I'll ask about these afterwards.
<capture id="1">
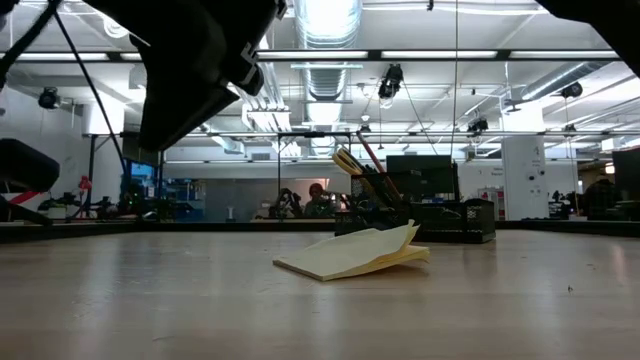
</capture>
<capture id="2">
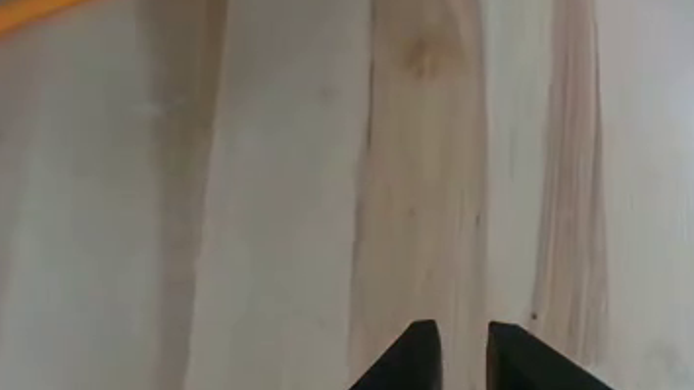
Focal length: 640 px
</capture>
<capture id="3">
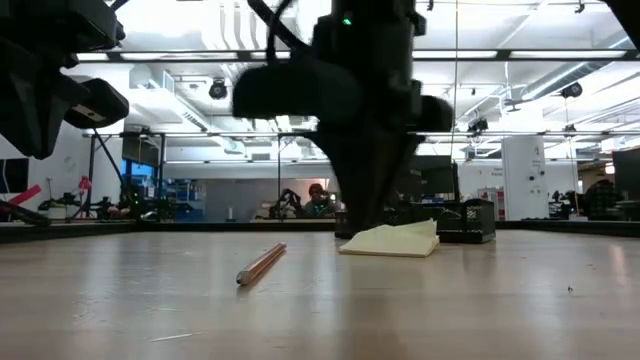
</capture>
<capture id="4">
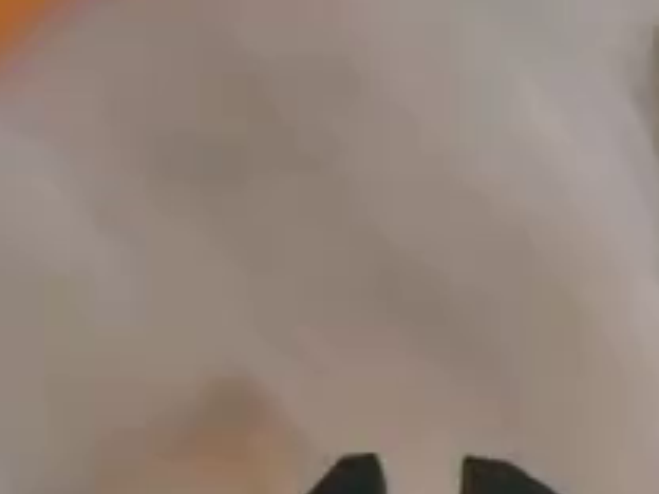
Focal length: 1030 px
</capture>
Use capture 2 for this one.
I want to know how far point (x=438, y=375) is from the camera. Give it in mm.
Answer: That's 83 mm.
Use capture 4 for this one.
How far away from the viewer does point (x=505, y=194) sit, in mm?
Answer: Around 129 mm.
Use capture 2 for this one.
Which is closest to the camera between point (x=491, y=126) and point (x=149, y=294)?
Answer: Closer: point (x=149, y=294)
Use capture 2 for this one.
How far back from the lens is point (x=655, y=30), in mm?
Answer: Approximately 244 mm.
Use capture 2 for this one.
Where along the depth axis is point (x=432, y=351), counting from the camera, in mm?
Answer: The camera is 89 mm from point (x=432, y=351).
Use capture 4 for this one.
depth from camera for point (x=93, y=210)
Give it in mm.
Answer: About 122 mm from the camera.
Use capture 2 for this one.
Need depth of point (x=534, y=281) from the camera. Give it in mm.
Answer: The camera is 202 mm from point (x=534, y=281).
